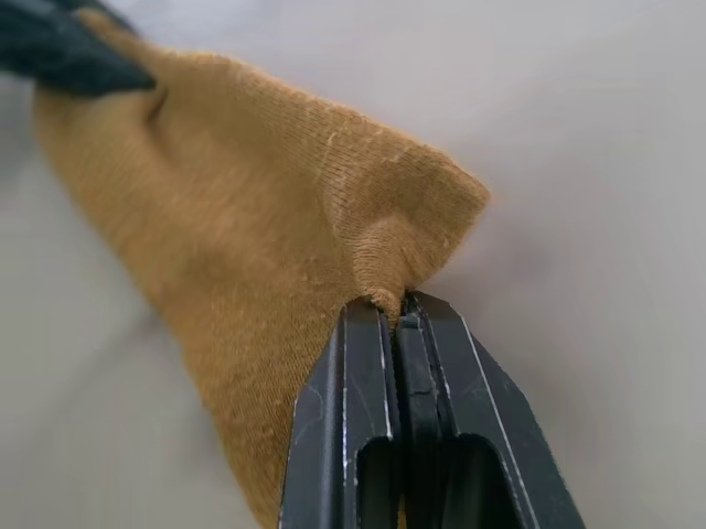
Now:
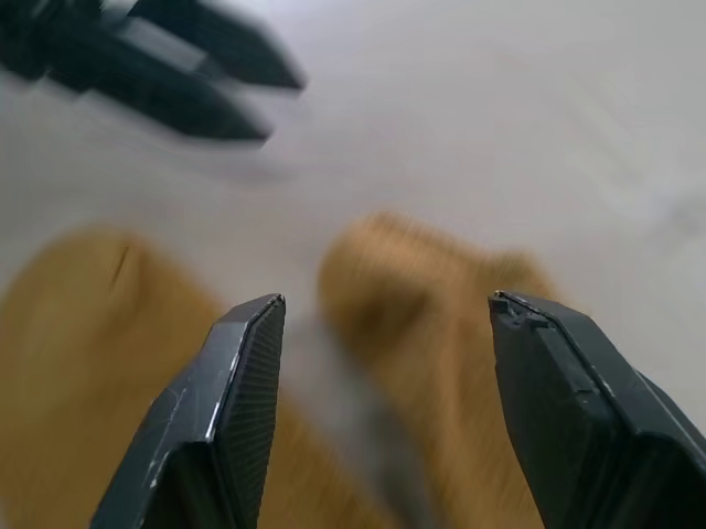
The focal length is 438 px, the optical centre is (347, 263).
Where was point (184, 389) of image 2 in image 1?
on the gripper
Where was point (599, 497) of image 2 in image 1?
on the gripper
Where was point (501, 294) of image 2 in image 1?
on the gripper
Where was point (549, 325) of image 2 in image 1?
on the gripper
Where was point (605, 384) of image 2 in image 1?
on the gripper
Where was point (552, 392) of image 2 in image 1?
on the gripper
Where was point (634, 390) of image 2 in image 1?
on the gripper
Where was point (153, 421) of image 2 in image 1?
on the gripper
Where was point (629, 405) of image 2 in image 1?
on the gripper
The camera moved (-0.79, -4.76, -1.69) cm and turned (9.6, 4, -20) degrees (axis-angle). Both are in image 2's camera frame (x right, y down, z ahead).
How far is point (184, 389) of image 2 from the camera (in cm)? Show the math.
Match in image 1: it moves with the camera, so can't triangulate
Estimated depth ~ 6.6 cm
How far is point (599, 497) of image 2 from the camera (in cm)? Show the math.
Match in image 1: it moves with the camera, so can't triangulate
Estimated depth ~ 6.2 cm
